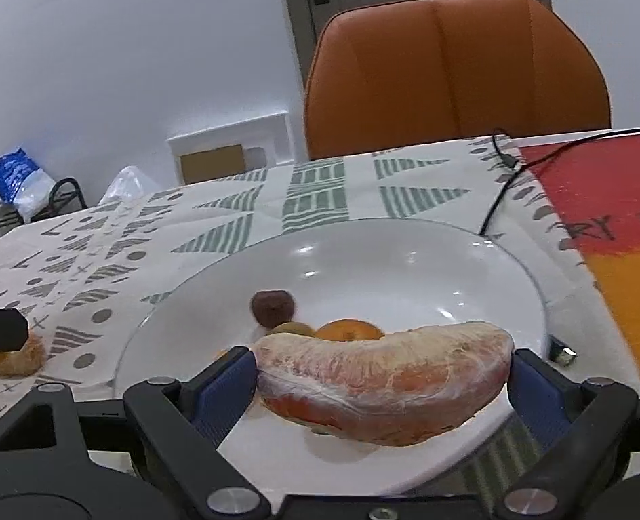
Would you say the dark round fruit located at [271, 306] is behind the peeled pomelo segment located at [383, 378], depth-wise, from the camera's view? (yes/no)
Yes.
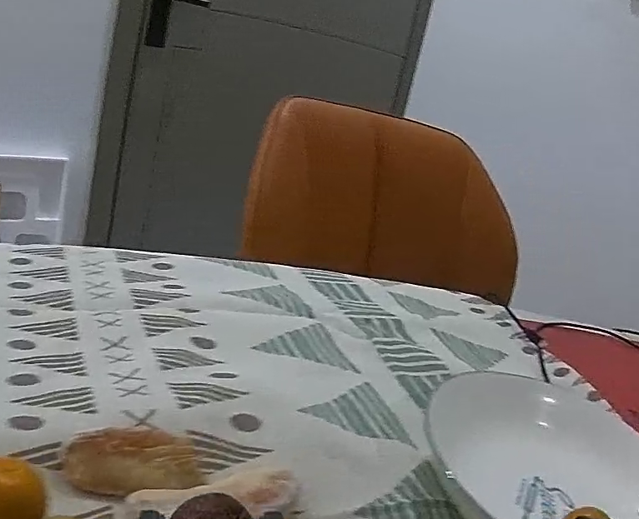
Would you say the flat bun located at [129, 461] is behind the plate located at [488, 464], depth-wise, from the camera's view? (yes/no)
No.
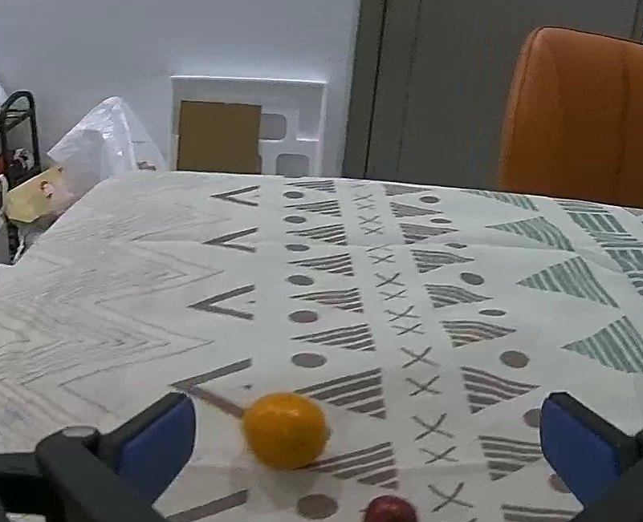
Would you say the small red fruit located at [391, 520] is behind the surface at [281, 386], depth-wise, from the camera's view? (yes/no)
No.
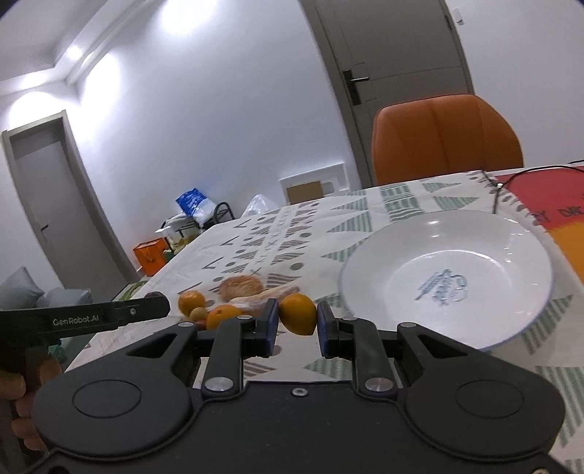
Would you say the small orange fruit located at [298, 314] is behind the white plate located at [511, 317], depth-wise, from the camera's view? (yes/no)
No.
